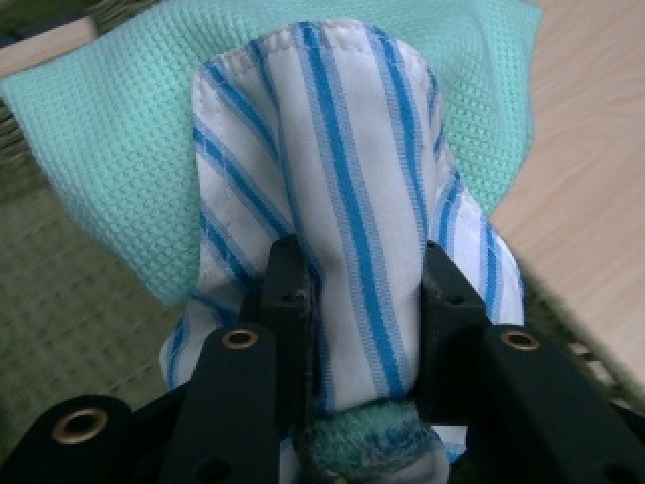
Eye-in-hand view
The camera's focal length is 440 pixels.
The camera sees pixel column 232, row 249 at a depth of 4in.
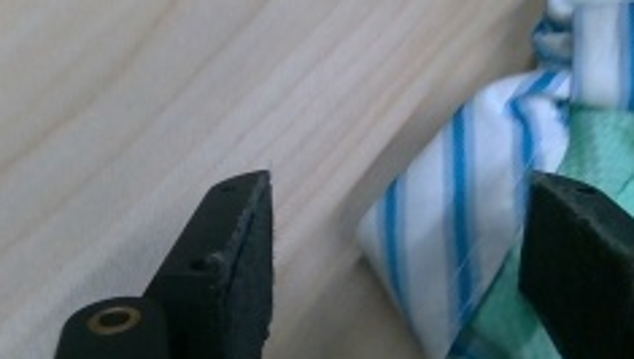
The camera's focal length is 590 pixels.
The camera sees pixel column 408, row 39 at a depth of 6in.
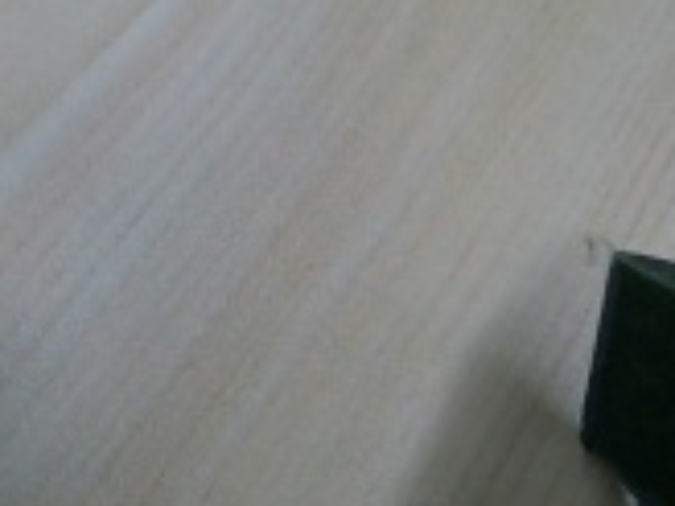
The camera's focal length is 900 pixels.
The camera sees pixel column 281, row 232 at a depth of 4in.
